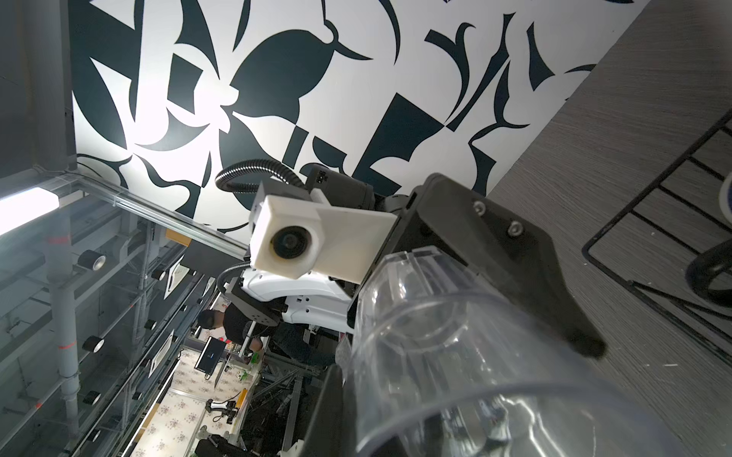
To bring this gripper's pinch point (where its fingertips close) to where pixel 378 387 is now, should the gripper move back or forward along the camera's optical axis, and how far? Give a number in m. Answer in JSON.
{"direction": "back", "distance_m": 0.025}

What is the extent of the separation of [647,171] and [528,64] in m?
0.319

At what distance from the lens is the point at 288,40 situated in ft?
1.707

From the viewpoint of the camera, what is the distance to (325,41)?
1.705 feet

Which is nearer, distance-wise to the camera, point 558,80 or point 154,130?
point 558,80

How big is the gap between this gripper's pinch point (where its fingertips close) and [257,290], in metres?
0.350

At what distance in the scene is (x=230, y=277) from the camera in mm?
424

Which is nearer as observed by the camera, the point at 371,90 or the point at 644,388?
the point at 644,388

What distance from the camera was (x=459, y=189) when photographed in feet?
0.356

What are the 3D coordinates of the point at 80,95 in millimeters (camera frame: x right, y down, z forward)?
(-615, -292, 585)

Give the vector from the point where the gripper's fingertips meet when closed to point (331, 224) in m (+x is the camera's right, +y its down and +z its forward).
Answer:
(-0.009, -0.054, 0.046)

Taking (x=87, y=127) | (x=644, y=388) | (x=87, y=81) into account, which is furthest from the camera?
(x=87, y=127)

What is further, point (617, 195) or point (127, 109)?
point (127, 109)

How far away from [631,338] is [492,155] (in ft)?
1.460

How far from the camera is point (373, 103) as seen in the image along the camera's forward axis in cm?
57.4

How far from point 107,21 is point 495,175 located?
0.907 meters

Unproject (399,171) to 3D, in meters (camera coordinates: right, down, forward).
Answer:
(0.127, -0.141, 0.652)

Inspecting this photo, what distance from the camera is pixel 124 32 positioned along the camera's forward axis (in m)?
0.522

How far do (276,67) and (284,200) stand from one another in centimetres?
53.6

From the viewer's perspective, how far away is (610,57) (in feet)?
1.460

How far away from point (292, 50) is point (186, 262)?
2.225 feet

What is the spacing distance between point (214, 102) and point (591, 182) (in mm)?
734

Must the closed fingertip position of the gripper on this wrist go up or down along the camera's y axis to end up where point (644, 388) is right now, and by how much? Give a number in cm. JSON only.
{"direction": "down", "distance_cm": 10.0}

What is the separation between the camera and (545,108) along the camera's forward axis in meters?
0.569

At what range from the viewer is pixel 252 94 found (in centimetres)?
57.1

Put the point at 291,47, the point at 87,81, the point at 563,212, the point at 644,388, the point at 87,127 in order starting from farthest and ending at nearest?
1. the point at 87,127
2. the point at 87,81
3. the point at 291,47
4. the point at 563,212
5. the point at 644,388

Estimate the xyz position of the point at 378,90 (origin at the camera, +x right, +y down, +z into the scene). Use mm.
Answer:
(64, -288, 561)
